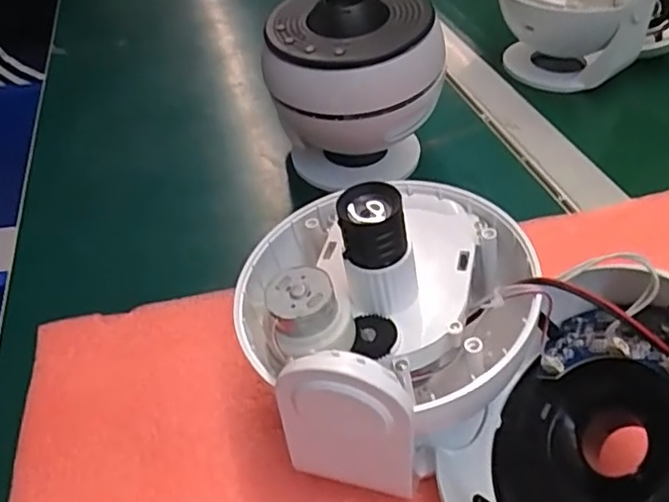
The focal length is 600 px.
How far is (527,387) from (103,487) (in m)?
0.19

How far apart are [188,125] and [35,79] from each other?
57.1 cm

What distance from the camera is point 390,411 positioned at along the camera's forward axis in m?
0.19

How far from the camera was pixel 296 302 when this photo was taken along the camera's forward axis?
20.4 cm

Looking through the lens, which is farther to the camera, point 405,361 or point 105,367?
point 105,367

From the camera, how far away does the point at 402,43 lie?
0.33 metres

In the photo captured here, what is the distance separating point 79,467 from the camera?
0.879 ft

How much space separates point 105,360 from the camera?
309 millimetres

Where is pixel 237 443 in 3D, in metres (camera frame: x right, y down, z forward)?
(-0.043, 0.086, 0.277)

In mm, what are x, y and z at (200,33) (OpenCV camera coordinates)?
(-136, -223, 592)

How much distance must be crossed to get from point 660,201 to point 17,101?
0.87 meters

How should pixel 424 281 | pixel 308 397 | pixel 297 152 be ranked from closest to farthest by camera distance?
pixel 308 397 < pixel 424 281 < pixel 297 152

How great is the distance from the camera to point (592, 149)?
57.5cm

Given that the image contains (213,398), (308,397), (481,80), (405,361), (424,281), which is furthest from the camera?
(481,80)

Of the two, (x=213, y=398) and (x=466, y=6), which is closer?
(x=213, y=398)

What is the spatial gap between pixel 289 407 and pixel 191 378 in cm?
10.8

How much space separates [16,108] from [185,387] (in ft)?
2.49

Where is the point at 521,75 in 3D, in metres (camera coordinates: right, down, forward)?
(0.164, -0.154, 0.510)

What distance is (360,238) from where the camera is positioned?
20.8cm

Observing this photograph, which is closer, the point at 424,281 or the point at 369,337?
the point at 369,337

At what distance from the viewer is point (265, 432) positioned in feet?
0.92

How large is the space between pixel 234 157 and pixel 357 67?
14.3 cm

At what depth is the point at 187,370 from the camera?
302 millimetres
